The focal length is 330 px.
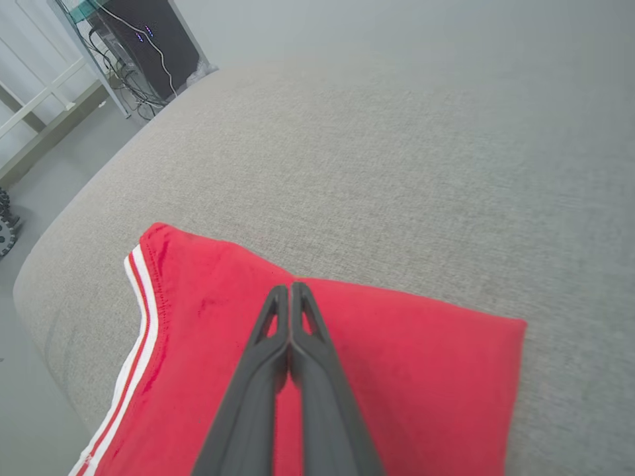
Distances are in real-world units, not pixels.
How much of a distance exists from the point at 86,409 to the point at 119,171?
317 mm

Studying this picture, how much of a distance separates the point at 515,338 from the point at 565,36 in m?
0.26

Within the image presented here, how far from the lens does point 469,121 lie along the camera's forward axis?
0.23 metres

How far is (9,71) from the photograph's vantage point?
1.38 meters

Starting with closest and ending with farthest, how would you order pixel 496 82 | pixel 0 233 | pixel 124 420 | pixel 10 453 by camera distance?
pixel 124 420 → pixel 496 82 → pixel 10 453 → pixel 0 233

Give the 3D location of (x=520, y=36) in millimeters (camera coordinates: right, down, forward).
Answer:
(169, -169, 283)

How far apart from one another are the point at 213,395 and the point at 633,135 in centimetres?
24.5

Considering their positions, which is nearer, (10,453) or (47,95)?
(10,453)

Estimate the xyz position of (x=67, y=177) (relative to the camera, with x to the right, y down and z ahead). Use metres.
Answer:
(-1.140, -0.277, 1.373)

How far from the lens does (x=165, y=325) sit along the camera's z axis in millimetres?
178

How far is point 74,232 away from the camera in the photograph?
1.214ft

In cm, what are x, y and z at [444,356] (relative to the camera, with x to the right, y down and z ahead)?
(4.6, 4.3, 12.5)

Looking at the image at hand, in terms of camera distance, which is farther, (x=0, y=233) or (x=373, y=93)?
(x=0, y=233)

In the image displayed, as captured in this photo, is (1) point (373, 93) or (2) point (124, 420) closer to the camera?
(2) point (124, 420)

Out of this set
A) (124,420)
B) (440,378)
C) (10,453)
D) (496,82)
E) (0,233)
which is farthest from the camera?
(0,233)

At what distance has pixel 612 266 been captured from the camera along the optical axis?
144 mm

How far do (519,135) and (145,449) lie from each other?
0.853ft

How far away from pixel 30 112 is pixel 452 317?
2.14m

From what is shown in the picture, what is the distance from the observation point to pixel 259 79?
0.44m

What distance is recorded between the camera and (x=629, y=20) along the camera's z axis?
0.25 meters

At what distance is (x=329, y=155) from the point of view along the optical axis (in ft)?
0.84

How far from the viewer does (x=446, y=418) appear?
0.12m

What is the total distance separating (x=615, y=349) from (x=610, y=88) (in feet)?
0.54
